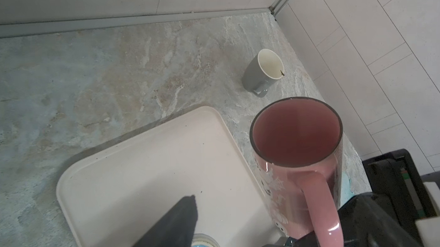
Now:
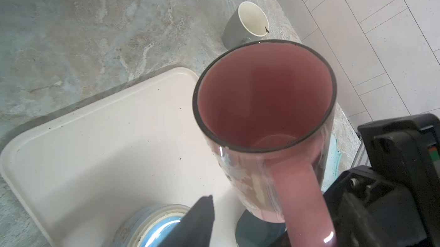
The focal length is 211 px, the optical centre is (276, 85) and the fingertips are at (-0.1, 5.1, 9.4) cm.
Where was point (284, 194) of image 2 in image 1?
[308, 199]
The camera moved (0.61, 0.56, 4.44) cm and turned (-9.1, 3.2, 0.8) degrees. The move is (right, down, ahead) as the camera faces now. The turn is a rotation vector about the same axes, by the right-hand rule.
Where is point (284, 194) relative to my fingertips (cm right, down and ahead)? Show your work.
In image 1: (308, 199)
Lens distortion: small, but non-square pixels can throw off triangulation
Depth ~ 9.1 cm
Right of the camera ~ 0.4 cm
Down from the camera ~ 4.4 cm
Offset = (right, down, depth) - fingertips = (0.4, 4.4, 9.1) - (-0.1, 5.1, 9.4) = (0.5, -0.7, -0.3) cm
Is that point where the fingertips would close? yes
